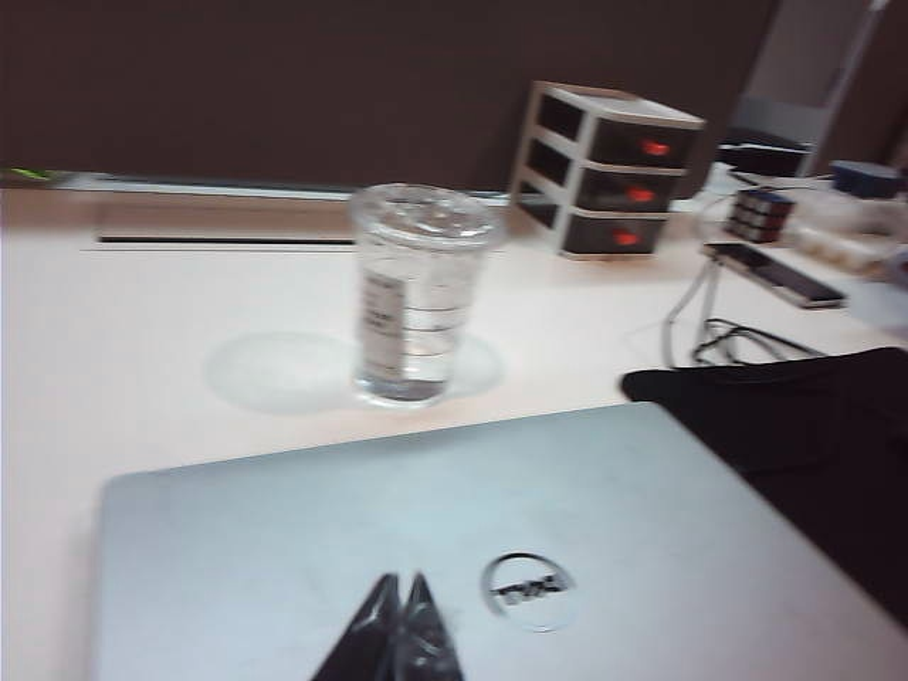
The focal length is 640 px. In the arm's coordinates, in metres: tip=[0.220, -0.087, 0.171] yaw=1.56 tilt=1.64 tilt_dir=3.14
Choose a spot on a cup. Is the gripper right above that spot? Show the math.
Cup: pixel (416, 297)
Where the gripper would land: below the picture
Offset right in the picture: about -0.013 m
Offset up in the picture: about 0.270 m
Picture right, in the arm's axes = (cos(yaw), sin(yaw)) = (cos(1.56), sin(1.56)) = (0.011, 1.000)
Picture up, in the arm's axes = (-sin(yaw), cos(yaw)) = (-1.000, 0.011)
Move = offset right * picture right + offset up * picture up = -0.013 * (0.011, 1.000) + 0.270 * (-1.000, 0.011) = (-0.270, -0.010) m
New position = tip + move = (0.220, -0.087) + (-0.270, -0.010) = (-0.050, -0.097) m
Length of the move = sqrt((-0.270)^2 + (-0.010)^2) = 0.270 m
Lined up (within 0.02 m)? 0.270 >= 0.02, so no
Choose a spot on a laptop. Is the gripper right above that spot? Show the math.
Laptop: pixel (283, 554)
Where the gripper would land: below the picture
Offset right in the picture: about -0.050 m
Offset up in the picture: about 0.132 m
Picture right, in the arm's axes = (cos(yaw), sin(yaw)) = (cos(1.56), sin(1.56)) = (0.011, 1.000)
Picture up, in the arm's axes = (-sin(yaw), cos(yaw)) = (-1.000, 0.011)
Move = offset right * picture right + offset up * picture up = -0.050 * (0.011, 1.000) + 0.132 * (-1.000, 0.011) = (-0.133, -0.049) m
New position = tip + move = (0.220, -0.087) + (-0.133, -0.049) = (0.087, -0.136) m
Length of the move = sqrt((-0.133)^2 + (-0.049)^2) = 0.142 m
Lined up (within 0.02 m)? 0.142 >= 0.02, so no
